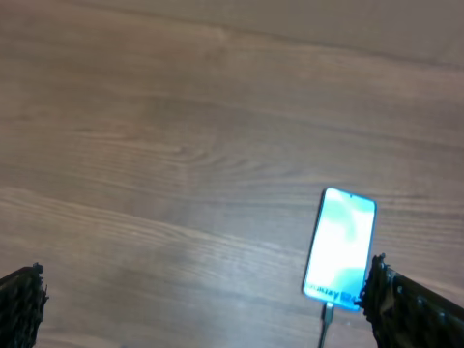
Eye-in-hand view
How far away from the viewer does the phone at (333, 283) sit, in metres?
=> about 0.414 metres
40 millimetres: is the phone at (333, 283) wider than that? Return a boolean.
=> true
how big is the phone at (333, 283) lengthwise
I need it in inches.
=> about 6.1 inches
